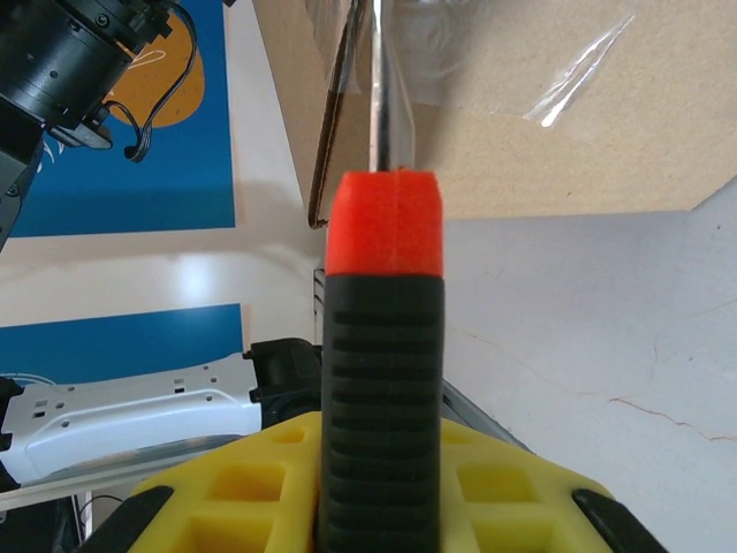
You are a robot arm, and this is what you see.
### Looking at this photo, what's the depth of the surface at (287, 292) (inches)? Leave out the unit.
30.0

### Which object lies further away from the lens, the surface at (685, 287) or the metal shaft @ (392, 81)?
surface at (685, 287)

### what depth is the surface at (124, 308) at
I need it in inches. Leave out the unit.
26.3

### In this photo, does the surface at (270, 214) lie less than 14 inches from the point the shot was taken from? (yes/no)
no

